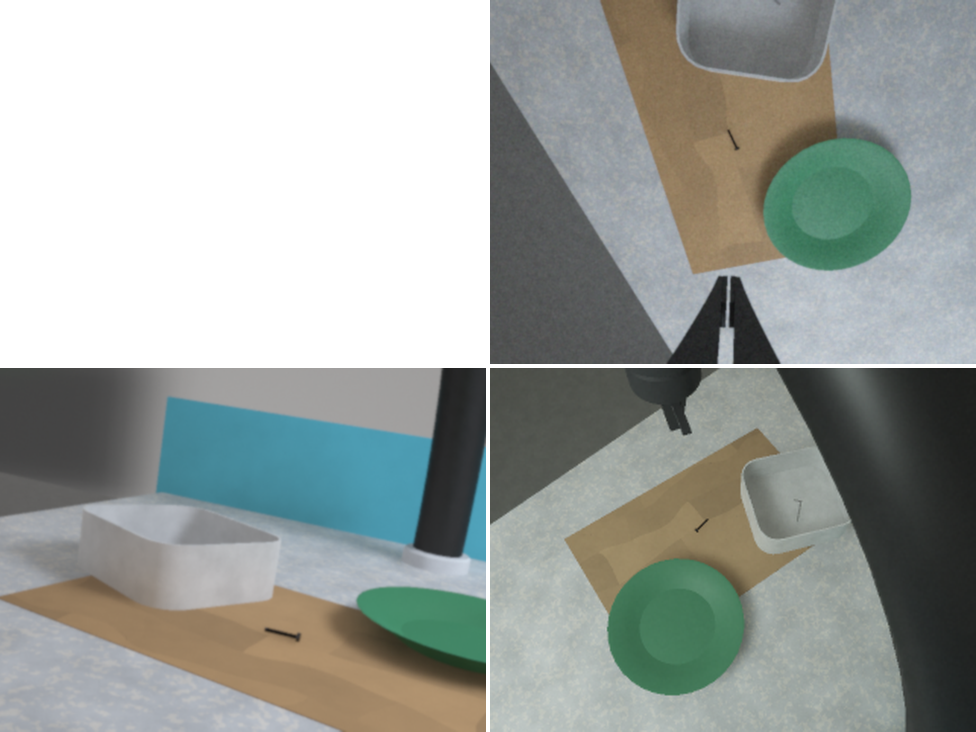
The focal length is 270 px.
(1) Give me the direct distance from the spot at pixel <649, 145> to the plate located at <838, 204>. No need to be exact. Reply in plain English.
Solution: Roughly 28 cm in a straight line.
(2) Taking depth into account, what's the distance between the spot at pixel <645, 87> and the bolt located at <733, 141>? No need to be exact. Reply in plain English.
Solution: ~13 cm
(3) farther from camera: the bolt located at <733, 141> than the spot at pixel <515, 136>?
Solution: no
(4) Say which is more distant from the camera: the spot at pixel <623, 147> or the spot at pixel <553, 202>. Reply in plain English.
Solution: I think the spot at pixel <553, 202>.
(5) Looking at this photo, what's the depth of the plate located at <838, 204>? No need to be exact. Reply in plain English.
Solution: About 39 cm from the camera.
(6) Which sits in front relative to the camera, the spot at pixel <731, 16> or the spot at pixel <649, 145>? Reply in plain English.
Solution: The spot at pixel <731, 16> is closer.
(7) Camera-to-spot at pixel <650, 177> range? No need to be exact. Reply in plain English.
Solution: The spot at pixel <650, 177> sits about 39 cm away.
